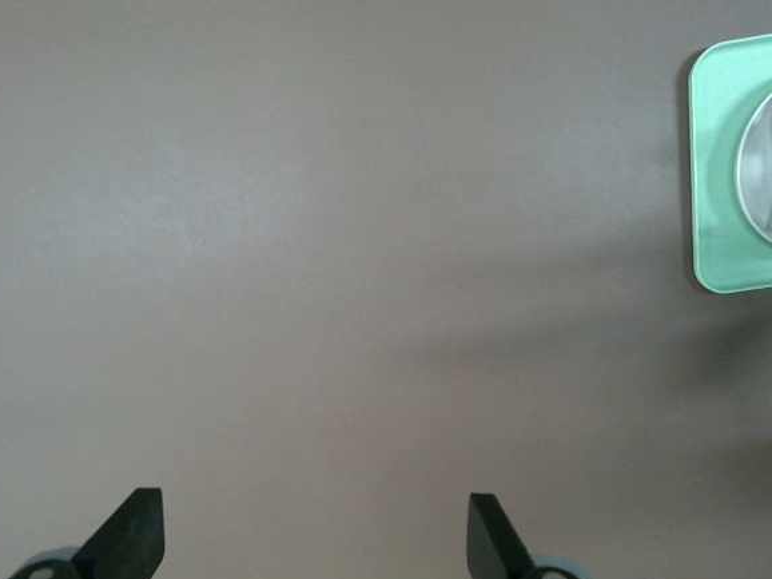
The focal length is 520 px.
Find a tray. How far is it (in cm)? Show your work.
Position in the image: (719, 201)
Edges: (729, 40), (729, 293)
Size in pixels = 293 - 40 = 253 px
Real size ≈ 26.7 cm
Distance = focal length × real size / size in pixels = 520 × 26.7 / 253 = 54.9 cm
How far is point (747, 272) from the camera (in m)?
0.58
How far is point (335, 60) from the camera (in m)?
0.55
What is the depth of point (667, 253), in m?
0.58
